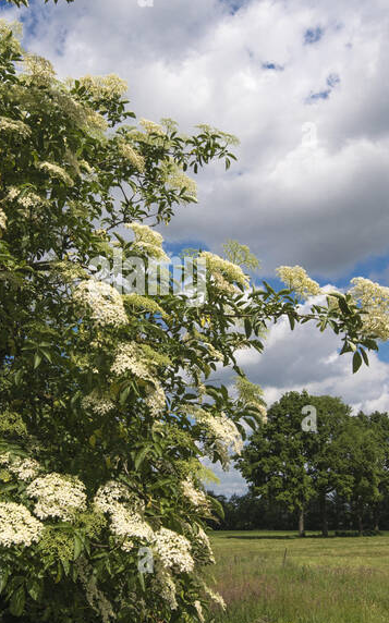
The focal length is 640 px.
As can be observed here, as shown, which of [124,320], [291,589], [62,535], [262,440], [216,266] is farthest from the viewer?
[262,440]

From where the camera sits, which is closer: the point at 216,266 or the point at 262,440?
the point at 216,266

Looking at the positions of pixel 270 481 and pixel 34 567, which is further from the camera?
pixel 270 481

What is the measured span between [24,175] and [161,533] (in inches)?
102

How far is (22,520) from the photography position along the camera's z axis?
2.72 m

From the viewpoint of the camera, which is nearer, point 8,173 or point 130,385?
point 130,385

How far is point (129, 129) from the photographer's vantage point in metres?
6.57

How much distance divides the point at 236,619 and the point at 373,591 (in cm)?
412

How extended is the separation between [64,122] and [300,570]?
18.2 meters

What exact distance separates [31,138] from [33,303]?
1179 mm

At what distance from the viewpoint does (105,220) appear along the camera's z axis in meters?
5.87

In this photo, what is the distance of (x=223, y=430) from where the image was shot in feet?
12.1

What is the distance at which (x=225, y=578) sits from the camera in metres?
16.7

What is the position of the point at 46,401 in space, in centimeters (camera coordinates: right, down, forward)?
(-101, 61, 426)

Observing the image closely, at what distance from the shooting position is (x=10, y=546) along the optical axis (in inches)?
108

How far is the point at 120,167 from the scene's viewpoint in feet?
19.1

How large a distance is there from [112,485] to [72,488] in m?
0.35

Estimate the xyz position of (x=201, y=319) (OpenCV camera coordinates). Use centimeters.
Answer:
(3, 6, 437)

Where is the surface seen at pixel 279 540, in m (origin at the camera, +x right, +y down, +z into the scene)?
(7.62, 21.09, 58.82)

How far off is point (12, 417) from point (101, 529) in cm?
87

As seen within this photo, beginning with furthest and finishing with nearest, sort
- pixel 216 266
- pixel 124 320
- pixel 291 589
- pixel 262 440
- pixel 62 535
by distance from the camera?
pixel 262 440
pixel 291 589
pixel 216 266
pixel 124 320
pixel 62 535

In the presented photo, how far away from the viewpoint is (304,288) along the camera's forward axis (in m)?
4.41

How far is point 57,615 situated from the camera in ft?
10.8
